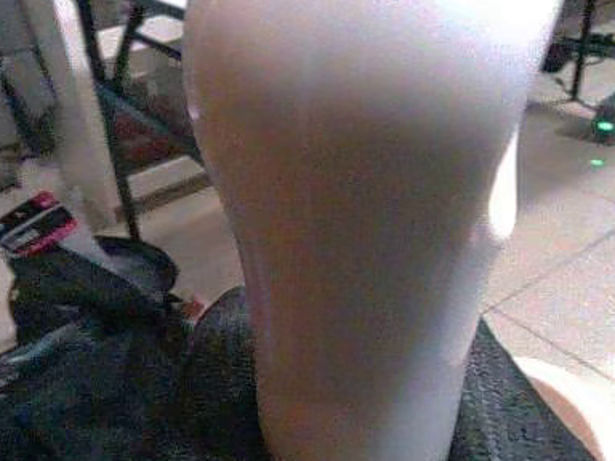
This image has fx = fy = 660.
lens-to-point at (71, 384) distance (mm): 799
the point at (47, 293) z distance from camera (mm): 916
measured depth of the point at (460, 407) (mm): 67
